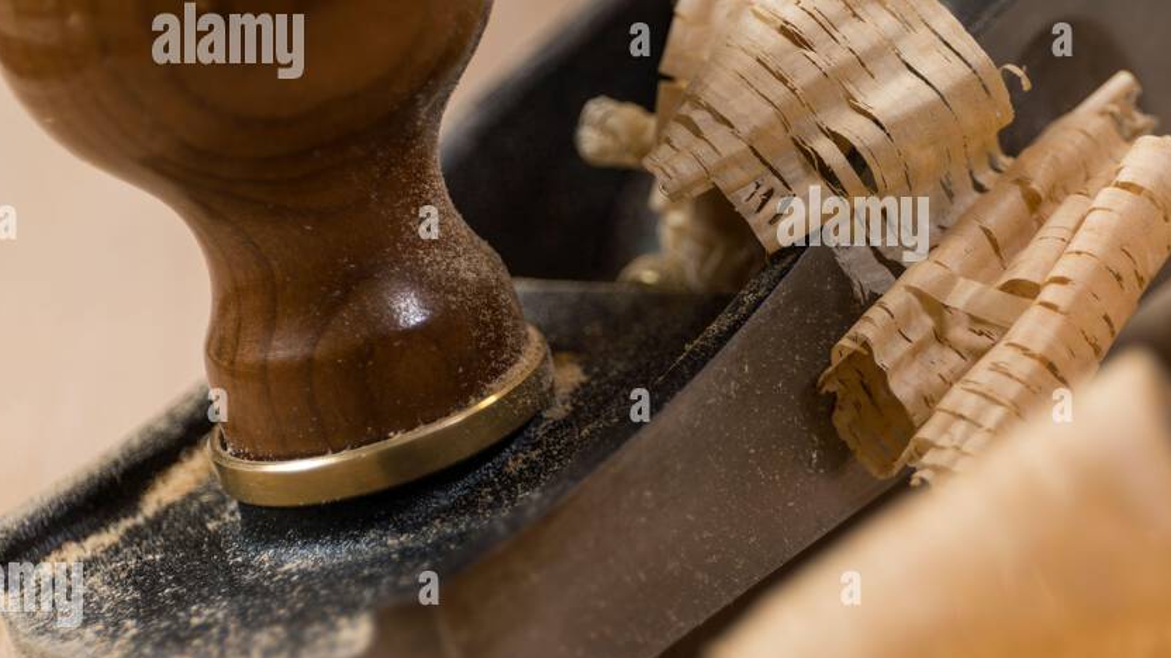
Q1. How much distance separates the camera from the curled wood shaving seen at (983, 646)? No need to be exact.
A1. 9 in from the camera.

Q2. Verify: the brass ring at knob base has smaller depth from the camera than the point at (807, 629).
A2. No

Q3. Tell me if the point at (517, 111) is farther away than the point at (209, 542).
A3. Yes

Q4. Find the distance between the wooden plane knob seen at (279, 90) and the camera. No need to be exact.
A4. Somewhere near 10 in.

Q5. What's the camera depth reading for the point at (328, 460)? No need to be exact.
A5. Its depth is about 10 in.

